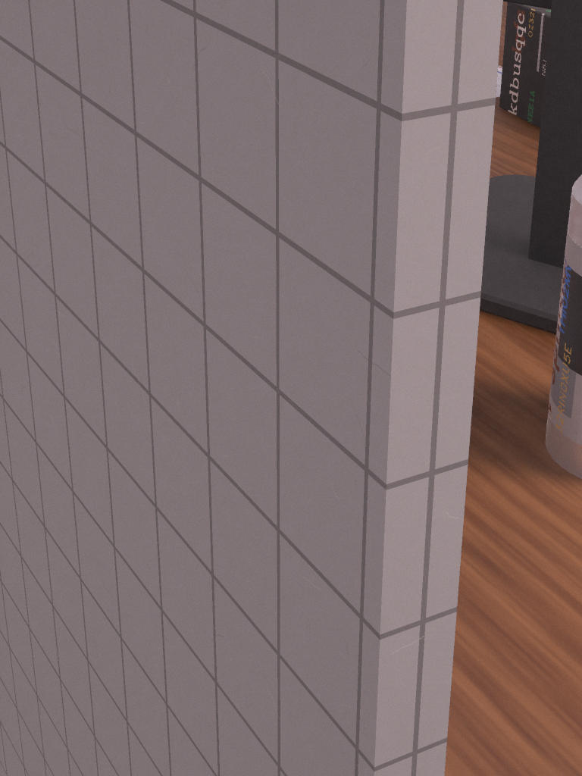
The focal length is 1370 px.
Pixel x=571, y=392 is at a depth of 54 cm.
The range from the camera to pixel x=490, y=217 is 78 cm.
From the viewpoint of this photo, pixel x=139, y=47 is 33 cm away.
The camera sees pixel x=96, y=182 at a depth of 38 cm.
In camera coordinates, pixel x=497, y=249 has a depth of 74 cm.
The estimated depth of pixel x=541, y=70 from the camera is 93 cm.
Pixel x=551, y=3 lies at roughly 69 cm from the camera.
